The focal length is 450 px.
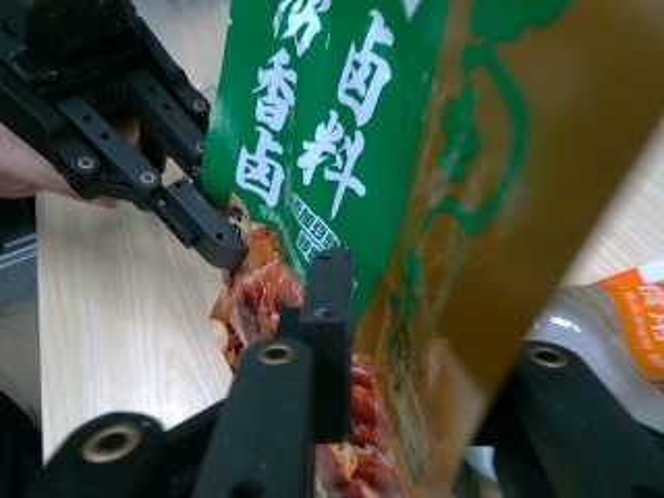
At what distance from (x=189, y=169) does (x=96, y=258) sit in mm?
130

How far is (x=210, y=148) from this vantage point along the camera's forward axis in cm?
18.2

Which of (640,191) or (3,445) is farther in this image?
(3,445)

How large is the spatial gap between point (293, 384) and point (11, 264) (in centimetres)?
138.2

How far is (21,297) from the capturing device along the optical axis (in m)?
1.105

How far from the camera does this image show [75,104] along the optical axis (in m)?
0.184

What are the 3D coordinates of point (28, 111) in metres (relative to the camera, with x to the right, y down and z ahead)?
(-0.117, -0.053, 0.175)

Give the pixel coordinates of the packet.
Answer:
(337,133)

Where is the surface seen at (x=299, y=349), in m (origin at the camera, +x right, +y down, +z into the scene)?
(-0.005, 0.016, 0.071)

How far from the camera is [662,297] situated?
203 mm

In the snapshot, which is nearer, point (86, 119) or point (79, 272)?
point (86, 119)

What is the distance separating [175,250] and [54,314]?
7.7 cm

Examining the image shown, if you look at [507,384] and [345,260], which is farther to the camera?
[345,260]

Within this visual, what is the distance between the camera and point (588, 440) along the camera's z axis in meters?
0.053

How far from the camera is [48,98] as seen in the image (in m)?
0.182

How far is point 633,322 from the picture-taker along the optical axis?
194 mm

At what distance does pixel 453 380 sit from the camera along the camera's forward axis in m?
0.076

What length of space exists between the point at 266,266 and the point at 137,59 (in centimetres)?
11.5
